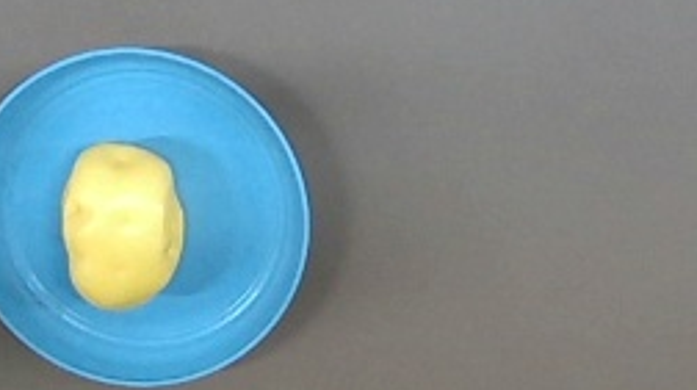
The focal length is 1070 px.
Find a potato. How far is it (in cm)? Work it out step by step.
Position in the image: (120, 225)
Edges: (124, 145), (124, 308)
Size in the image = 308 - 145 = 163 px
True size ≈ 9.0 cm
Distance from the camera = focal length * true size / size in the image = 1070 * 9.0 / 163 = 59.1 cm
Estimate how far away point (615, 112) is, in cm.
61.7
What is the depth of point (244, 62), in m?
0.61
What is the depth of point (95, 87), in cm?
60.7
